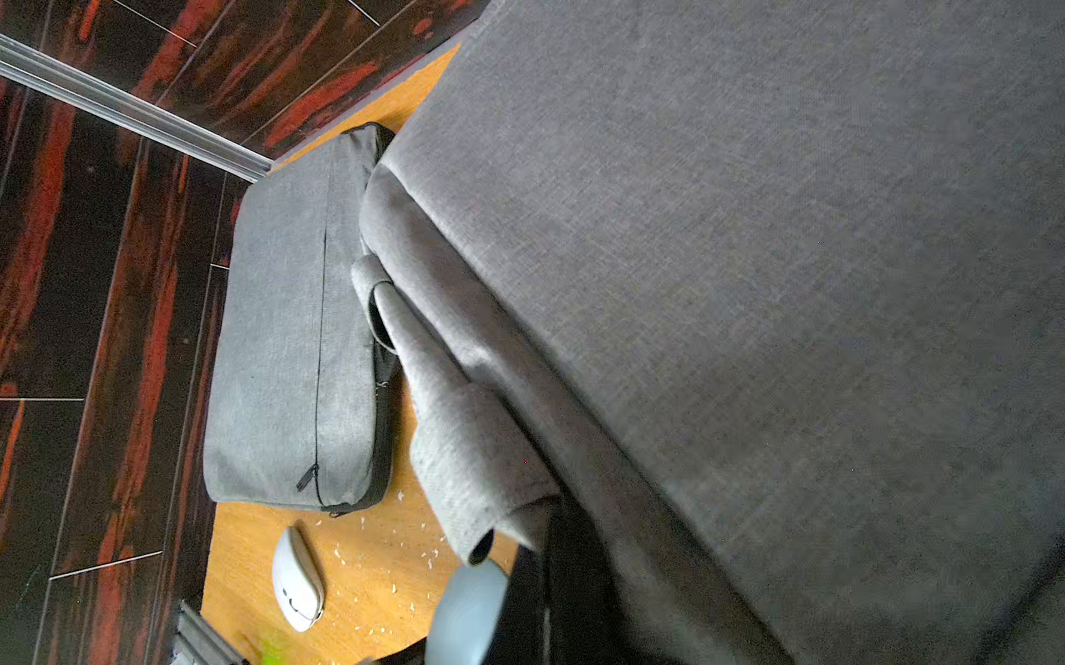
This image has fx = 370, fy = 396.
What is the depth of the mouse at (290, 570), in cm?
40.7
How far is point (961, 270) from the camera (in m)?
0.079
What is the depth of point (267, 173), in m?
0.741
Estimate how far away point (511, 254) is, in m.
0.125
